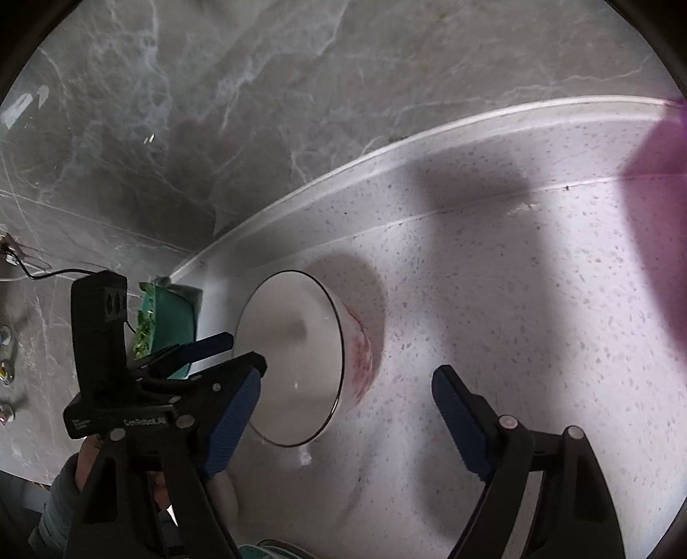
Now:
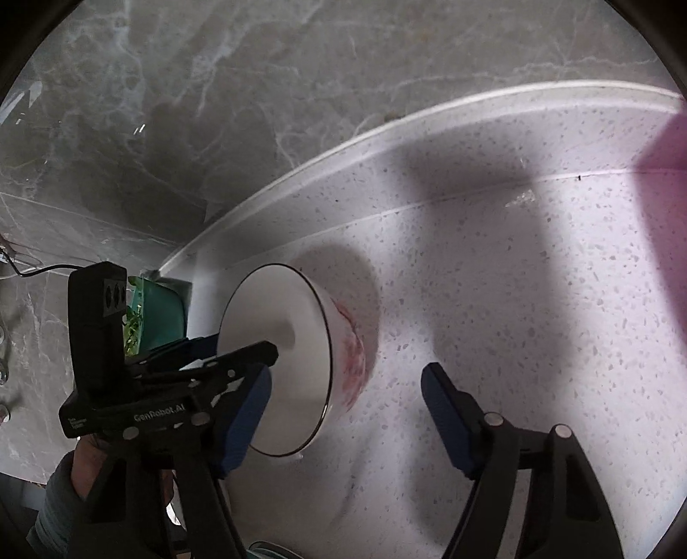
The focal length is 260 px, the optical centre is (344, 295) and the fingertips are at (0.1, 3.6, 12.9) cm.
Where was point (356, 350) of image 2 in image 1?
[364, 348]
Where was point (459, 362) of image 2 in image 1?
[458, 359]
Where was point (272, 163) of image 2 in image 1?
[286, 178]
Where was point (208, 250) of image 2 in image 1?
[220, 258]
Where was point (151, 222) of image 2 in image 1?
[166, 230]
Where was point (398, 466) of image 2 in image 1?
[403, 458]
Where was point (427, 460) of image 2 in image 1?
[430, 451]
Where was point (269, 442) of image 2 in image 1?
[280, 433]
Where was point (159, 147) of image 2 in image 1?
[180, 160]
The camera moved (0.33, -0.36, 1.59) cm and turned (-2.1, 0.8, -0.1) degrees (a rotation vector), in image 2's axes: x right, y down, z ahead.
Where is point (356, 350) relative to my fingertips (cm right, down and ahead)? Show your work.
Match in image 1: (364, 348)
Lens distortion: small
Without the rotation = (364, 348) rotated by (2.1, -0.8, 0.1) degrees = (360, 338)
Disparity in y = 338 - 350 = -12 px
Pixels from centre = 338 - 295 = 43 px
Depth = (focal length · move down - pixels from centre · move ahead) / disparity = (260 · (-0.36) - 43 · 1.59) / (-12) = (-93.6 - 68.37) / (-12) = -161.97 / (-12) = 13.5 cm
Right of the camera = (x - centre x) · depth / focal length = (356 - 344) · 13.5 / 260 = 0.6 cm
Down from the camera = (y - centre y) · depth / focal length = (350 - 295) · 13.5 / 260 = 2.9 cm
From the fingertips = (right, down, depth) - fingertips = (0.6, 2.9, 13.5) - (0.1, 3.6, 12.9) = (0.5, -0.7, 0.6) cm
Between the fingers? maybe
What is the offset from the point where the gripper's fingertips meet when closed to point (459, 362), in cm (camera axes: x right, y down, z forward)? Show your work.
Match in image 1: (458, 359)
Lens distortion: small
Without the rotation = (458, 359) rotated by (2.1, -0.8, 0.1) degrees = (453, 349)
Disparity in y = 349 - 362 = -13 px
Pixels from centre = 349 - 295 = 54 px
Depth = (focal length · move down - pixels from centre · move ahead) / disparity = (260 · (-0.36) - 54 · 1.59) / (-13) = (-93.6 - 85.86) / (-13) = -179.46 / (-13) = 13.8 cm
Right of the camera ≈ 6.7 cm
Down from the camera ≈ 3.9 cm
From the fingertips = (right, down, depth) - fingertips = (6.7, 3.9, 13.8) - (0.1, 3.6, 12.9) = (6.6, 0.3, 0.9) cm
Between the fingers? no
